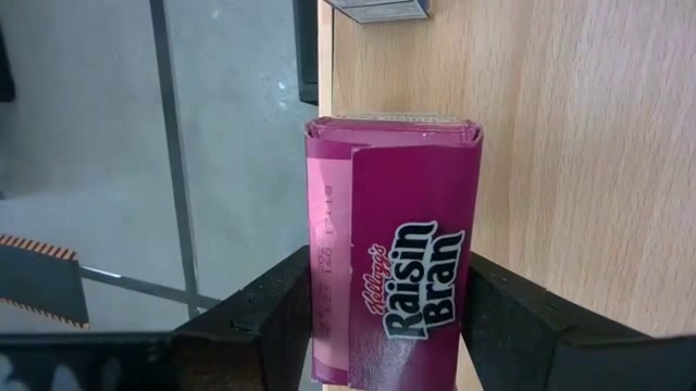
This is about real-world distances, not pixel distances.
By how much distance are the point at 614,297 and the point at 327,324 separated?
0.170 meters

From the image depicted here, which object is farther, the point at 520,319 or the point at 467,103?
the point at 467,103

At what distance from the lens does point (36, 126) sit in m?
1.823

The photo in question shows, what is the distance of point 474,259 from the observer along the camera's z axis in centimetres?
9.3

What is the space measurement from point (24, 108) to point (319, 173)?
8.136 ft

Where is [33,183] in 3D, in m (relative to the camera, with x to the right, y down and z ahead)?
(-1.776, -0.089, 1.946)

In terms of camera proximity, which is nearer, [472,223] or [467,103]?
[472,223]

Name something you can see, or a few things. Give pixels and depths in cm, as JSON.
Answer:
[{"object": "pink Raisin Bran cereal box", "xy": [397, 250], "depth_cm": 7.9}]

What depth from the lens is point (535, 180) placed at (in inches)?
7.10

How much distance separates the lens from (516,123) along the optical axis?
0.177m

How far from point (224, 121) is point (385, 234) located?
146.5cm

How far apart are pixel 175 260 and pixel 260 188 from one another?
646 millimetres

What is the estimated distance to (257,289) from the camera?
75mm

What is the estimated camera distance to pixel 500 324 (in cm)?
7.4

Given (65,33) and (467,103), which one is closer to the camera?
(467,103)

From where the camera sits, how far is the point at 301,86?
125.2cm

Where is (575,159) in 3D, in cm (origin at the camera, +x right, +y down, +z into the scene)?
(11.0, -2.0, 17.2)

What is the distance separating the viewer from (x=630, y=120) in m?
0.161
